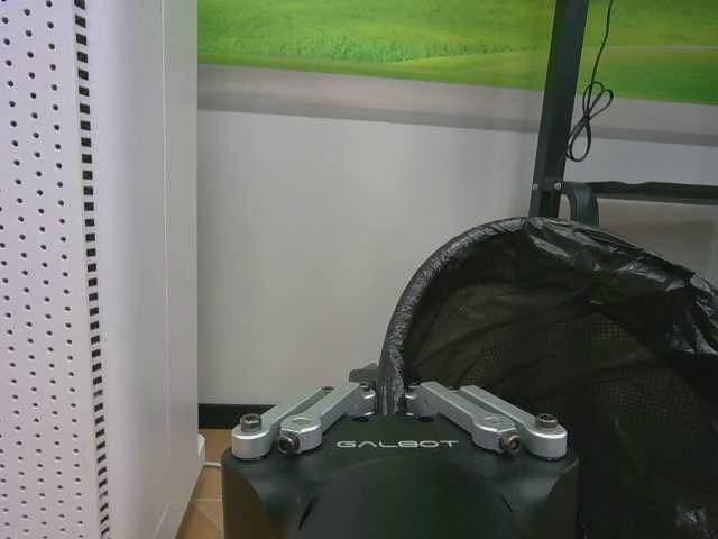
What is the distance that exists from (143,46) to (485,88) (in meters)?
0.692

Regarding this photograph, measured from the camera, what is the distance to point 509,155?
94.0 centimetres

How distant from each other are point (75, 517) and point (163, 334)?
0.656ft

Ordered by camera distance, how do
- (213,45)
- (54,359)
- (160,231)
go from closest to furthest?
(54,359) → (160,231) → (213,45)

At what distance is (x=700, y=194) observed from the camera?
26.64 inches

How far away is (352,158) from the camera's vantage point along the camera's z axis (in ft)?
3.000

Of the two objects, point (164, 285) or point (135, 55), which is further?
point (164, 285)

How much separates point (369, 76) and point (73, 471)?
2.639ft

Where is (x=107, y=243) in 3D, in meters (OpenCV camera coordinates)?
(-0.236, -0.032, 0.411)

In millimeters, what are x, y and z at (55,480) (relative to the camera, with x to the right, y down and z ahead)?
(-300, 200, 436)

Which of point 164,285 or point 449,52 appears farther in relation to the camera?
point 449,52

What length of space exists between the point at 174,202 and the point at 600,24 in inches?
35.96

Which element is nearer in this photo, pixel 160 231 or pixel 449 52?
pixel 160 231

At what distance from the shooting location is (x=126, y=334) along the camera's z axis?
1.438 feet

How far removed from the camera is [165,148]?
50.9 cm

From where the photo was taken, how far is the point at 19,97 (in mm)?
371

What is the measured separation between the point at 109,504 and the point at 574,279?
1.629ft

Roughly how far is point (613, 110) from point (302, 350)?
85.0cm

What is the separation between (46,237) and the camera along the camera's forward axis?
39.3cm

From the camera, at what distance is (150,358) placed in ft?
1.609

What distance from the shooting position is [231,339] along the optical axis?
96.8 cm

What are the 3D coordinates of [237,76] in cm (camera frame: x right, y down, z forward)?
(-24.1, -39.4, 86.4)

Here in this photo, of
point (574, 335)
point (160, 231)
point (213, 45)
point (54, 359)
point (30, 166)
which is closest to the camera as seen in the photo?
point (574, 335)
